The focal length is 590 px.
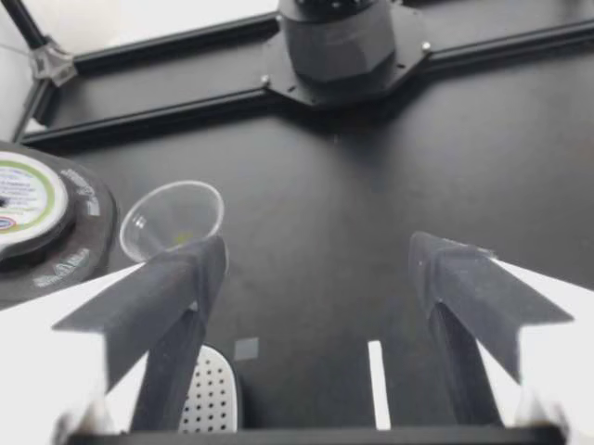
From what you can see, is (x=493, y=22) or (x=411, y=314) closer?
(x=411, y=314)

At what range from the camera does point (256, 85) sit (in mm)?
694

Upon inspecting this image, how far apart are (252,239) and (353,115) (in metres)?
0.19

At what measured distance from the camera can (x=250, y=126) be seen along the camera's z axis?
0.67m

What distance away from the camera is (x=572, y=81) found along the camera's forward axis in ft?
2.02

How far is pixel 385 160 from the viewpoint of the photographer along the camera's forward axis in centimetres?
59.5

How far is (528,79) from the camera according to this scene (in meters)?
0.63

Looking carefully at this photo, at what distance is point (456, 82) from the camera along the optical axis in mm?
649

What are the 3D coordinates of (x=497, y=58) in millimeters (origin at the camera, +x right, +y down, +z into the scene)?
(204, -180, 660)

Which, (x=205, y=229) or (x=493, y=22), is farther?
(x=493, y=22)

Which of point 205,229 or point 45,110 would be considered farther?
point 45,110

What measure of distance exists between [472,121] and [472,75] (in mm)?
75

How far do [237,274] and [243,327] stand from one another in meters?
0.06

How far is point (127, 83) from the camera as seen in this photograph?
78.0 centimetres

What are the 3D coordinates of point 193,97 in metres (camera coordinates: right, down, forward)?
(-0.150, -0.150, 0.729)

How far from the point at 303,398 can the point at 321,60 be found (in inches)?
14.39

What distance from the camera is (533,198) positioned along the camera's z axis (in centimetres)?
52.9
